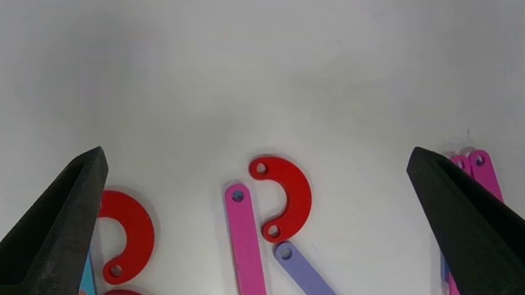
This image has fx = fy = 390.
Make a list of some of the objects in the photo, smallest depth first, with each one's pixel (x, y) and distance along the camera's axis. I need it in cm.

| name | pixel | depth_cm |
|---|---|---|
| red curved plastic piece | [137, 224] | 29.0 |
| red curved plastic piece | [280, 228] | 30.8 |
| magenta plastic strip | [483, 172] | 32.8 |

